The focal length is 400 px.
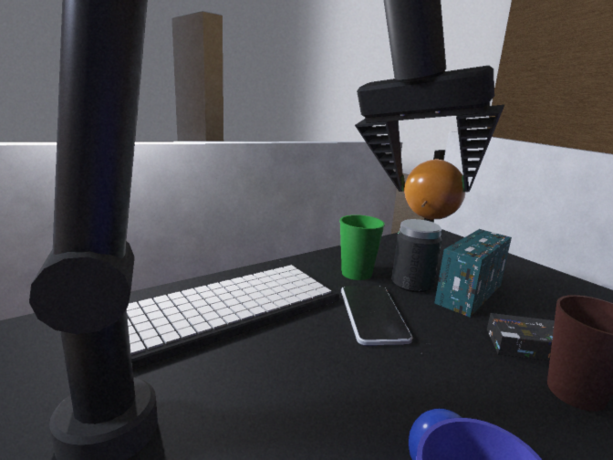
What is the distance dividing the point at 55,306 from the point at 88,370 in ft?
0.210

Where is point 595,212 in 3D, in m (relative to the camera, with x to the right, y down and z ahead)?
(0.567, -0.035, 0.729)

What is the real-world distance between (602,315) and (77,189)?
535mm

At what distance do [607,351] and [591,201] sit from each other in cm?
47.7

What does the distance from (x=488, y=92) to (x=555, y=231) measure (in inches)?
24.36

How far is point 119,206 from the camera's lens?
30.0 cm

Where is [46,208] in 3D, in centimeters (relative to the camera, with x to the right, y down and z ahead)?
(-39.7, -3.3, 66.0)

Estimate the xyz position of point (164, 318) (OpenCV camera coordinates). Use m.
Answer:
(-0.176, 0.112, 0.525)

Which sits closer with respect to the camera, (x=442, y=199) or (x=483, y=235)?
(x=442, y=199)

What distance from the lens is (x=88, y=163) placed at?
27.8 cm

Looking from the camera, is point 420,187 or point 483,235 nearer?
point 420,187

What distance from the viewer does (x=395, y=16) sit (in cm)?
32.2

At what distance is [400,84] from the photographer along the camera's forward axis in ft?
1.162

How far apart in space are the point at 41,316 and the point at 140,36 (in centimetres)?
19.9

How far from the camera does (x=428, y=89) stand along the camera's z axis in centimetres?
34.1

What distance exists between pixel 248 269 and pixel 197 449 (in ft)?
1.232

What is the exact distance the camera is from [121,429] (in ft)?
1.108

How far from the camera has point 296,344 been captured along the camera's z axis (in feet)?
1.670

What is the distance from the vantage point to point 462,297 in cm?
58.8

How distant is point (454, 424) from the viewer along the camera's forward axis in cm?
25.1
